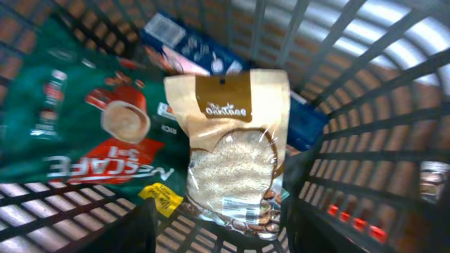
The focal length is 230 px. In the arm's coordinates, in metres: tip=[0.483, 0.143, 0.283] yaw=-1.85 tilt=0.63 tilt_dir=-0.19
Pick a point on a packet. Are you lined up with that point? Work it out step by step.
Packet: pixel (230, 108)
Where the gripper would land if it went straight down: (233, 183)
Offset right in the picture ≈ -0.003 m
Offset up in the picture ≈ 0.093 m
Picture right, in the arm's axes = (cos(yaw), sin(yaw)) = (cos(-1.85), sin(-1.85)) = (-0.276, -0.961)
Picture up, in the arm's axes = (-sin(yaw), cos(yaw)) = (0.961, -0.276)
Move = offset right * picture right + offset up * picture up = -0.003 * (-0.276, -0.961) + 0.093 * (0.961, -0.276) = (0.090, -0.023) m
Target = tip + move = (0.483, 0.143) + (0.090, -0.023) = (0.573, 0.120) m
Distance to move = sqrt(0.090^2 + (-0.023)^2) = 0.093 m
Lined up (within 0.02 m)? 0.093 >= 0.02, so no
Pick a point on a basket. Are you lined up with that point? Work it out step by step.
Basket: pixel (360, 50)
Where the gripper would land if it went straight down: (233, 183)
Offset right in the picture ≈ 0.116 m
Offset up in the picture ≈ 0.122 m
Picture right, in the arm's axes = (cos(yaw), sin(yaw)) = (cos(-1.85), sin(-1.85)) = (-0.276, -0.961)
Picture up, in the arm's axes = (-sin(yaw), cos(yaw)) = (0.961, -0.276)
Move = offset right * picture right + offset up * picture up = 0.116 * (-0.276, -0.961) + 0.122 * (0.961, -0.276) = (0.085, -0.145) m
Target = tip + move = (0.483, 0.143) + (0.085, -0.145) = (0.568, -0.002) m
Distance to move = sqrt(0.085^2 + (-0.145)^2) = 0.168 m
Lined up (within 0.02 m)? 0.168 >= 0.02, so no
